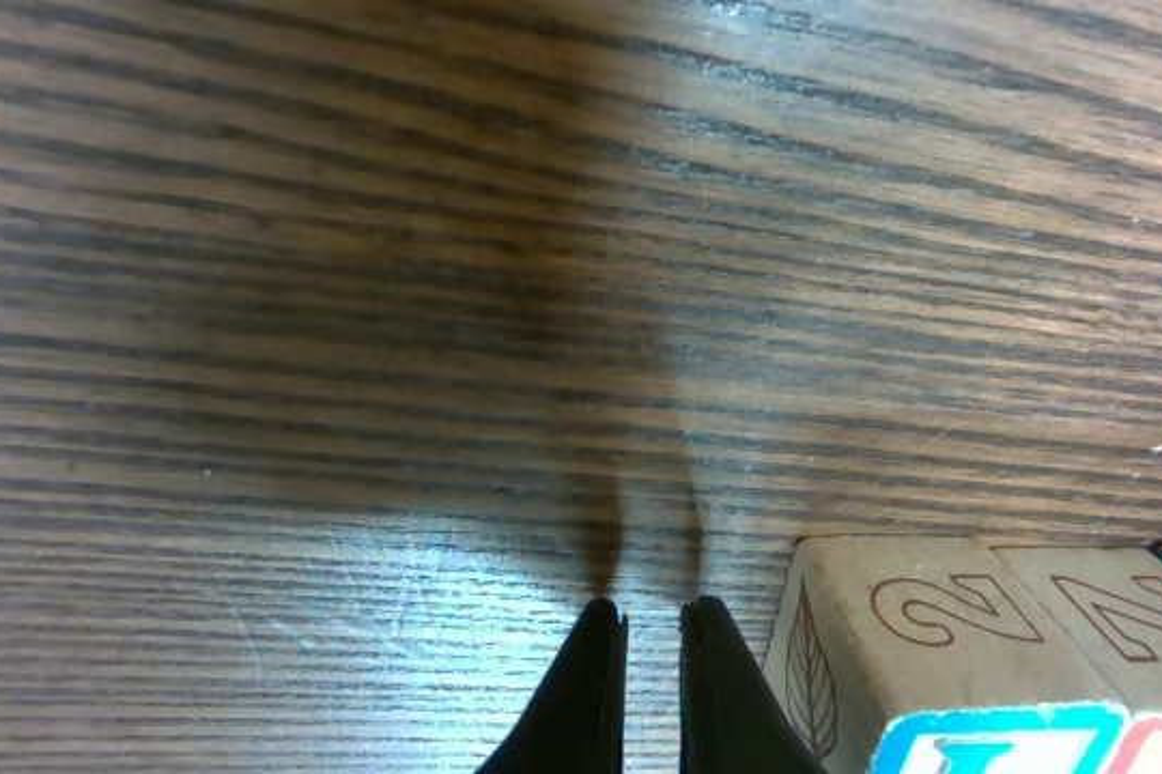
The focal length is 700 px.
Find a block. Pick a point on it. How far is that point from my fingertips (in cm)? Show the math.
Where the fingertips would meet: pixel (636, 635), depth ≈ 9.5 cm
Block: pixel (926, 667), depth ≈ 8.0 cm
Ahead = object depth - fingertip depth = 8.0 - 9.5 = -1.5 cm
Right of the fingertips ≈ 3.3 cm
Down from the fingertips ≈ -0.2 cm
Distance = √(ahead² + right² + down²) = √((-1.5)² + 3.3² + (-0.2)²) = 3.6 cm
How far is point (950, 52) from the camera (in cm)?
7.3
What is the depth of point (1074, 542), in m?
0.108
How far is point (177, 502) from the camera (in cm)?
8.4
